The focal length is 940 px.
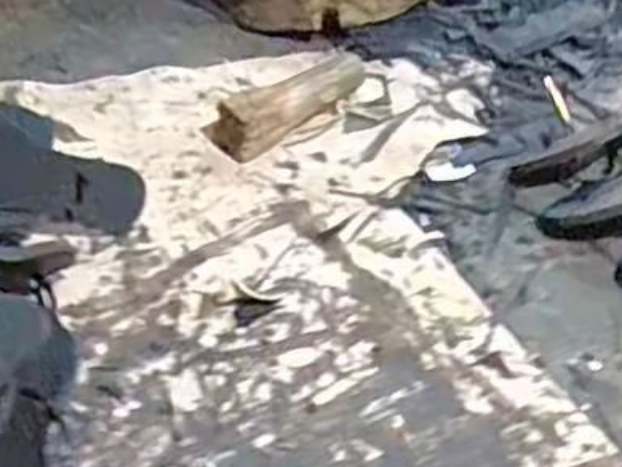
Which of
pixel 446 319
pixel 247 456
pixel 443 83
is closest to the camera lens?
pixel 247 456

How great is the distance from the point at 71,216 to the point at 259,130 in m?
0.233

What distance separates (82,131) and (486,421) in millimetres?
524

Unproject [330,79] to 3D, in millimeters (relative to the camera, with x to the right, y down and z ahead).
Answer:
(22, -179, 1082)

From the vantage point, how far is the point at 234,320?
85.5cm

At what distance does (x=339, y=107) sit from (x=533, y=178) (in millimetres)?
238

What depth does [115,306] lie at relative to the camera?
0.849m

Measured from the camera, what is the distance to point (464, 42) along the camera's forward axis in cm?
122.5

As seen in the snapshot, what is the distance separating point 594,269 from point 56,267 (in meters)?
0.541

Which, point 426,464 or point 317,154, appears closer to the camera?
point 426,464

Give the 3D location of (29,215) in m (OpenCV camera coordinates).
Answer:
(-0.265, -0.017, 0.885)

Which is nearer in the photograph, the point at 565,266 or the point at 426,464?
the point at 426,464

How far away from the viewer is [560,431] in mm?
817

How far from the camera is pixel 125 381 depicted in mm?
794

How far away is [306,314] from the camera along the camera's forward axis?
877mm

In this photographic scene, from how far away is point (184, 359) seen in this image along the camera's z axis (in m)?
0.822

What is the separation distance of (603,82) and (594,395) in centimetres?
54.5

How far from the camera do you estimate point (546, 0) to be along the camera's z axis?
4.323ft

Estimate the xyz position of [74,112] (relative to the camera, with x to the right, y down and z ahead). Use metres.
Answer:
(-0.261, -0.133, 1.034)

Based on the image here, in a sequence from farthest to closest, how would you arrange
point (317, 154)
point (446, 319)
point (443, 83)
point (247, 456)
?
point (443, 83) → point (317, 154) → point (446, 319) → point (247, 456)

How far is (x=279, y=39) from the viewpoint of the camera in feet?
3.965

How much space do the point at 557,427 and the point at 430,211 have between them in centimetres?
27.7

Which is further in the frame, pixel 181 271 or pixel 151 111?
pixel 151 111
